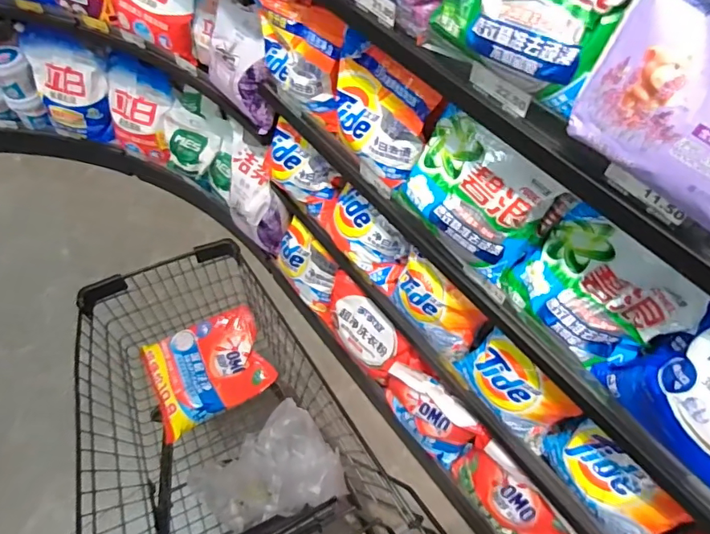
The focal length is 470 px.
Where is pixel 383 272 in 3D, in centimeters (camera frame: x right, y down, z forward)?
(7.0, 1.3, 116.1)

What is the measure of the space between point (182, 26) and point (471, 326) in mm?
1146

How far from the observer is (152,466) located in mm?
1013

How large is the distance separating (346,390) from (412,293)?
2.386ft

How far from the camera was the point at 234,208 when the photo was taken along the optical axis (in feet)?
5.190

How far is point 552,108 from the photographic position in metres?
0.527

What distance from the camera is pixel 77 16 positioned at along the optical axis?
1519 mm

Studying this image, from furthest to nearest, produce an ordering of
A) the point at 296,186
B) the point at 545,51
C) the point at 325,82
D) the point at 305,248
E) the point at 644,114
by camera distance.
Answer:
the point at 305,248 > the point at 296,186 > the point at 325,82 > the point at 545,51 > the point at 644,114

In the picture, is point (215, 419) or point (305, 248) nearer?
point (215, 419)

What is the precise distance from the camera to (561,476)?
0.923m

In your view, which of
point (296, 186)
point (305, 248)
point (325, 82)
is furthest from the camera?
point (305, 248)

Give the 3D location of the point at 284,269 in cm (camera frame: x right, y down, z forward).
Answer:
(-23.1, 0.9, 155.2)

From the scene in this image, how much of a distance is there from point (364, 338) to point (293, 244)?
0.367 metres

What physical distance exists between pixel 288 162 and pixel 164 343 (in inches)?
21.32

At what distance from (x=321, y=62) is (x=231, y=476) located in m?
0.777

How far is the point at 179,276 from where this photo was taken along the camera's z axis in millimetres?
1011

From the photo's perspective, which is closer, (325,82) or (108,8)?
(325,82)

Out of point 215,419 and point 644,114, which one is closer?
point 644,114

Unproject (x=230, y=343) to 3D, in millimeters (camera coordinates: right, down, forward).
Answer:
(-300, 185, 1145)

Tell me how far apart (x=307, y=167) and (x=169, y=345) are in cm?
54.2

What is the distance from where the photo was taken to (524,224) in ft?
2.300

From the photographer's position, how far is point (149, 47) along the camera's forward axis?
147.7 centimetres

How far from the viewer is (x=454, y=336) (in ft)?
3.315
